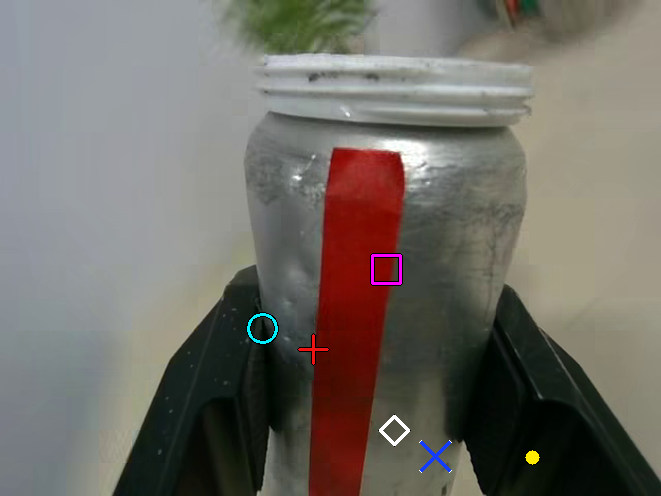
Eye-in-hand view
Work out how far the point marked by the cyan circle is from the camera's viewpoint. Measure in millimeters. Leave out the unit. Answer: 69
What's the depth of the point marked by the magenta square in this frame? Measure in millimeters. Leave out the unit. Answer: 57
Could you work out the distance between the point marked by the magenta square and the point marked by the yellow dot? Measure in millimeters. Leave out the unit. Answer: 38
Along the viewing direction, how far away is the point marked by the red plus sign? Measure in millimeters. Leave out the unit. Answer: 63
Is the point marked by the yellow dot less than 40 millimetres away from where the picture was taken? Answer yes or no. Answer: No
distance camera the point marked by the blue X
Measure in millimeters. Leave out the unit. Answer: 73
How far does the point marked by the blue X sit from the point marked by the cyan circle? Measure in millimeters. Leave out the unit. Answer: 40
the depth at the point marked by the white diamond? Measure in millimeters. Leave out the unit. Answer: 67
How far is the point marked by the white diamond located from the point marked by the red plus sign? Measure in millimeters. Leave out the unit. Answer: 20
